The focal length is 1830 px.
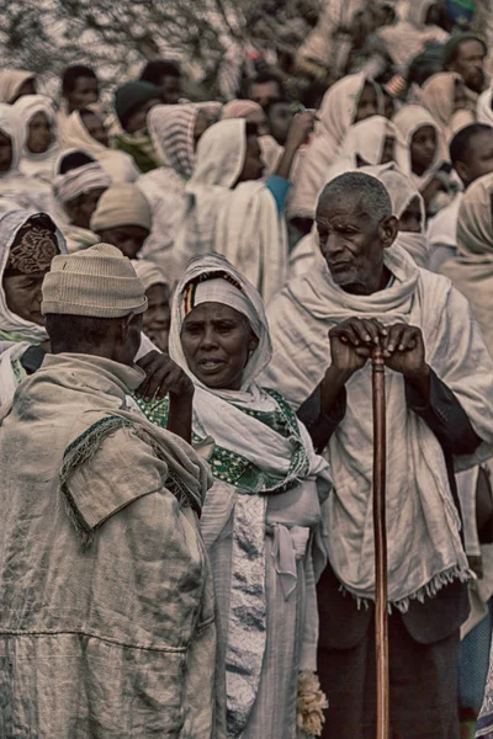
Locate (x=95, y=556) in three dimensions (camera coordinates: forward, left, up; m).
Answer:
(4.75, 0.39, -0.48)

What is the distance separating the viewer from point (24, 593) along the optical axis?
15.8 feet

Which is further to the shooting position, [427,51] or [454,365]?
[427,51]

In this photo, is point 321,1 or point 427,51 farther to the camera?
point 321,1

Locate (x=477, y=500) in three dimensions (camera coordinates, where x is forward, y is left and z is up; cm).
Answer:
(780, -98, -56)

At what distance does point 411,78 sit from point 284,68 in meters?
2.49

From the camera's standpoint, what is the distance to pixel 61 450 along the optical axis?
15.7ft

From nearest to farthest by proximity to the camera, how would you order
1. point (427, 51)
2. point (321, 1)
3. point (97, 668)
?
point (97, 668) → point (427, 51) → point (321, 1)

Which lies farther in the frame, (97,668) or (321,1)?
(321,1)

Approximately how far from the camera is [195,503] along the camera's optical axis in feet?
16.6

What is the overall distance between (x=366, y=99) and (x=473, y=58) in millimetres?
1636

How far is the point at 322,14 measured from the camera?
58.3ft

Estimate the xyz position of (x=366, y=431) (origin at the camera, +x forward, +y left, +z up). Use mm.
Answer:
(7027, -461, -239)

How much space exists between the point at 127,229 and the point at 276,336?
7.79 ft

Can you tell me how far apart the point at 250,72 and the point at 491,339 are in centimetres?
860

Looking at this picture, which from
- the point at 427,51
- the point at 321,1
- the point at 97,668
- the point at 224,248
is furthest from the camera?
the point at 321,1

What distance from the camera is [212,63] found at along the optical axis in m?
17.9

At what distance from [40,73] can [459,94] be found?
247 inches

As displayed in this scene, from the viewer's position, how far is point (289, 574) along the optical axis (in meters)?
6.30

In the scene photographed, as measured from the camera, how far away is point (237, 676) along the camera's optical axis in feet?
20.2

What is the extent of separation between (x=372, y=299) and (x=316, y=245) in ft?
4.15

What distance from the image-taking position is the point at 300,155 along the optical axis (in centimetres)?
1180

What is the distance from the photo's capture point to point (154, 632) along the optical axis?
15.5 ft
